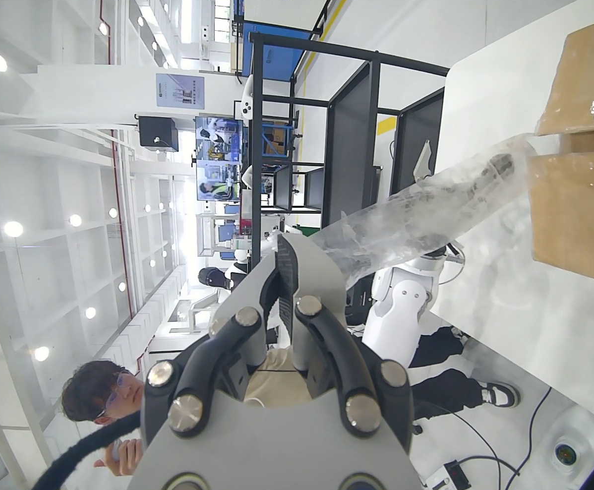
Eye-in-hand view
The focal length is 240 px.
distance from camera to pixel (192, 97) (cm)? around 302.6 cm
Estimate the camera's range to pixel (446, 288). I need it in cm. around 57.9 cm
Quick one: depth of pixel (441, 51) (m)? around 1.297 m
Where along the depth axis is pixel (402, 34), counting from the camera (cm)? around 158.6 cm
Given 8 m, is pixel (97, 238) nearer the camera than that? yes
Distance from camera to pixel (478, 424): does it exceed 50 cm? yes
